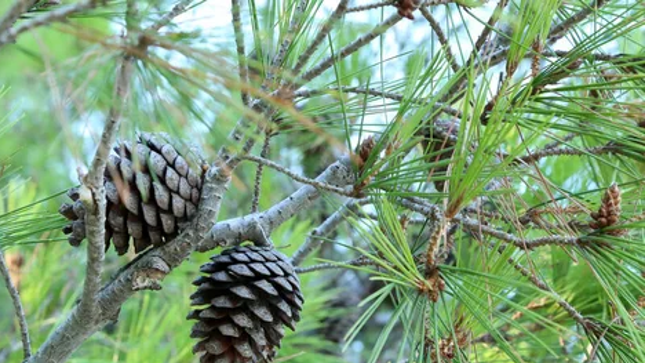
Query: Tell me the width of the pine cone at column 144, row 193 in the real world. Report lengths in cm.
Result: 5.5cm.
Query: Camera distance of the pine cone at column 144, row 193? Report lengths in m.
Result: 0.609m.
